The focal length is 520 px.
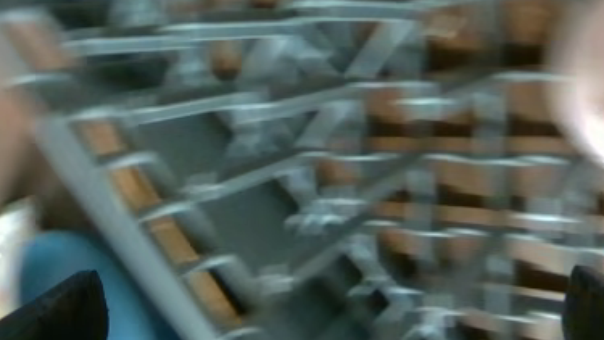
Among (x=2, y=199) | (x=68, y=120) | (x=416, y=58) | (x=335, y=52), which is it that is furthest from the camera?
(x=2, y=199)

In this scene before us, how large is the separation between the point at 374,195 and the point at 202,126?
0.125 metres

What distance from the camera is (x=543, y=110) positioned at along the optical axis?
0.759 ft

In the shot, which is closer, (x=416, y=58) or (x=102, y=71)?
(x=416, y=58)

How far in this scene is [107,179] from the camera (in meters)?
0.287

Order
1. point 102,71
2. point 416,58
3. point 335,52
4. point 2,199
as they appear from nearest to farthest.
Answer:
1. point 416,58
2. point 335,52
3. point 102,71
4. point 2,199

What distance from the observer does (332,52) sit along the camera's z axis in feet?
0.906

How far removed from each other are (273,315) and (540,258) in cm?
13.6

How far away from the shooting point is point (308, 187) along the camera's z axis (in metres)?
0.317

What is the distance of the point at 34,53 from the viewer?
1.059 ft

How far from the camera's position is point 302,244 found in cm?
31.7

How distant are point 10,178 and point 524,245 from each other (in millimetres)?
514

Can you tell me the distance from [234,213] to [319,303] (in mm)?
70

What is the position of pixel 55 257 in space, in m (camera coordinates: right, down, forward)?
(-0.212, 0.074, 0.475)

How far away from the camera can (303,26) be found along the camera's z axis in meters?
0.284

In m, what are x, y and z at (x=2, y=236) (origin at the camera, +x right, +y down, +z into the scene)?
(-0.286, 0.062, 0.528)

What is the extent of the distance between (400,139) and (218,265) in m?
0.117

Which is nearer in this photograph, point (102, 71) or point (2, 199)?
point (102, 71)

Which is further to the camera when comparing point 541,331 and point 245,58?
point 245,58

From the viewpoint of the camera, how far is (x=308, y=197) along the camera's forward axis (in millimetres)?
323

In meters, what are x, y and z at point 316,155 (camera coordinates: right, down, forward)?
(0.009, -0.009, 0.303)

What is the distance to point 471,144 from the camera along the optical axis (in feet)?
0.840

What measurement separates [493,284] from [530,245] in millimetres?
30
